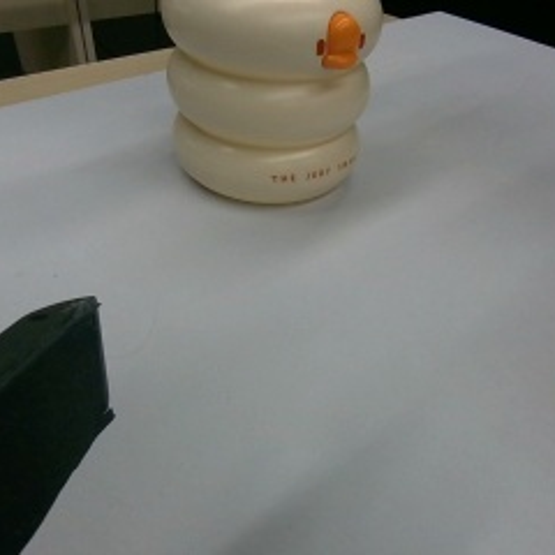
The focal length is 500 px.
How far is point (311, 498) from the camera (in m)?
0.157
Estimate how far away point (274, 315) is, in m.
0.212
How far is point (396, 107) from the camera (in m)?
0.378
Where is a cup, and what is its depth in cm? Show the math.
Location: (274, 105)
Opposite edges: (174, 102), (366, 102)
Apparent size = 366 − 174 = 192 px
Physical size ≈ 9.3 cm
Distance = focal length × physical size / apparent size = 500 × 9.3 / 192 = 24.2 cm
